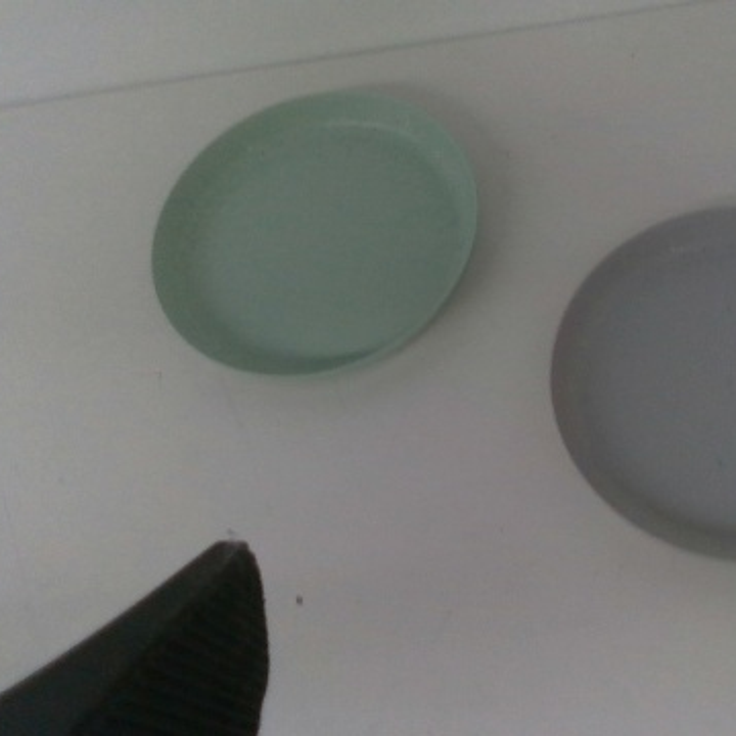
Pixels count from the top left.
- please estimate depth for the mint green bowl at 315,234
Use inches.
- I'd estimate 22 inches.
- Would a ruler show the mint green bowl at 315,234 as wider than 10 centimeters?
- yep
